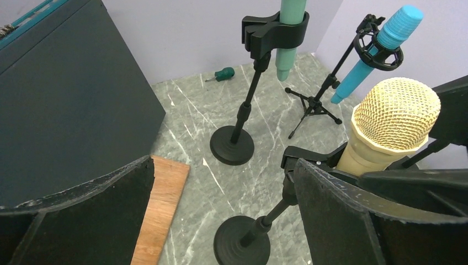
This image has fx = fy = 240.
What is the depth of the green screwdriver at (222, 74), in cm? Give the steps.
Physical span ≈ 9.2 cm
Opposite edges: (205, 80), (234, 71)
Apparent span = √((234 − 205)² + (80 − 71)²) = 30 px
Distance from the camera = focal length × physical span / apparent span = 240 × 9.2 / 30 = 73.6 cm
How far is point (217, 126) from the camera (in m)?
0.622
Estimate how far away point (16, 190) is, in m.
0.254
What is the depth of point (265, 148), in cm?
61.2
